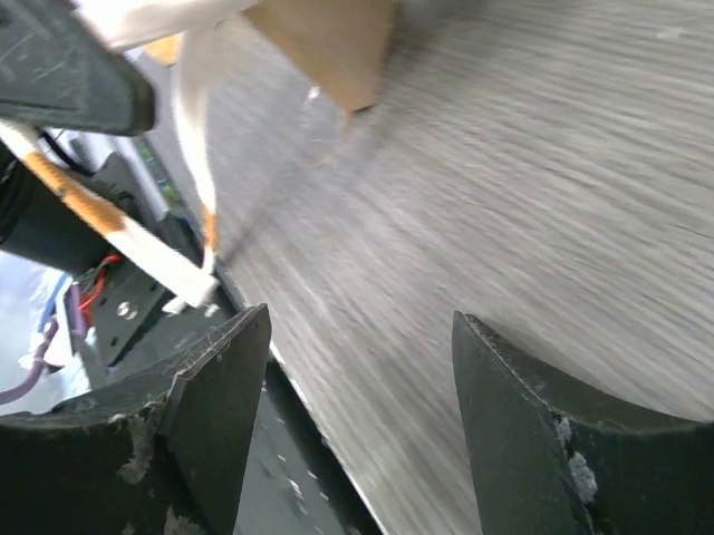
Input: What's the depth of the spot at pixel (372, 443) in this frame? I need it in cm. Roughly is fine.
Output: approximately 16 cm
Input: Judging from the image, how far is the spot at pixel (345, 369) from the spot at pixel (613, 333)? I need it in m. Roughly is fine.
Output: approximately 0.09 m
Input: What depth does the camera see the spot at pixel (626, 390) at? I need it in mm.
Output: approximately 120 mm
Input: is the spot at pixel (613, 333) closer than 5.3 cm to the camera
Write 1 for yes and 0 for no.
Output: 0
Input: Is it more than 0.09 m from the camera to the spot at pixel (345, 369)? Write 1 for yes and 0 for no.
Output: 1
